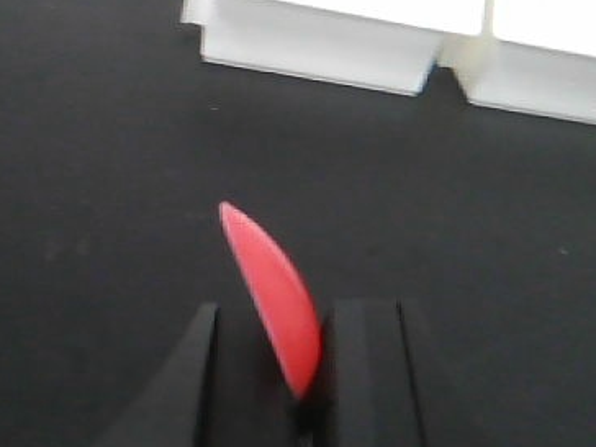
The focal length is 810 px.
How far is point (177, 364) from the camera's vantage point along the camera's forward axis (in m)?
0.10

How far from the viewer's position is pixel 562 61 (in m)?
0.45

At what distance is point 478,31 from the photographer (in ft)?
1.38

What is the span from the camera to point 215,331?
11.0 centimetres

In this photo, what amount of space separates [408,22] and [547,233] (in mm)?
128

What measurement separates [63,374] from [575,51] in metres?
0.32

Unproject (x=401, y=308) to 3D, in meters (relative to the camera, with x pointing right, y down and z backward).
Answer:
(0.015, 0.012, -0.114)

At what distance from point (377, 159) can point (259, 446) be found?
31.6 centimetres

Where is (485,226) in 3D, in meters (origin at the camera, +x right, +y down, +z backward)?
(0.087, 0.001, -0.376)

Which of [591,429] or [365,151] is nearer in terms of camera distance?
[591,429]

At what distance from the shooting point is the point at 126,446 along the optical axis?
83 mm

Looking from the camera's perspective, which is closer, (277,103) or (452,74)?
(277,103)

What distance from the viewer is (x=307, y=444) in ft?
0.31

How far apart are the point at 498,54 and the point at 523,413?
0.750 ft

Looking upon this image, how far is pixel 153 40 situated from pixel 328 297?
0.683 feet

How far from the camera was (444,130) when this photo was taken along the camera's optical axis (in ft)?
1.44

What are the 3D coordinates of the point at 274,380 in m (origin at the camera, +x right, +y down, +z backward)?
(-0.003, 0.020, -0.103)

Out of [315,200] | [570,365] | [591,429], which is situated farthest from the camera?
[315,200]

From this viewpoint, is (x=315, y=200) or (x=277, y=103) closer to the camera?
(x=315, y=200)

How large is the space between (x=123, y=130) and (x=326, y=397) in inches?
11.47

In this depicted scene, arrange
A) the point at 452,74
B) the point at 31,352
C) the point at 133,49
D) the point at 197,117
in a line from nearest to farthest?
1. the point at 31,352
2. the point at 197,117
3. the point at 133,49
4. the point at 452,74

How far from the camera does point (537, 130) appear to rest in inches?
18.35

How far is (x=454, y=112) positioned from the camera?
46.1 cm
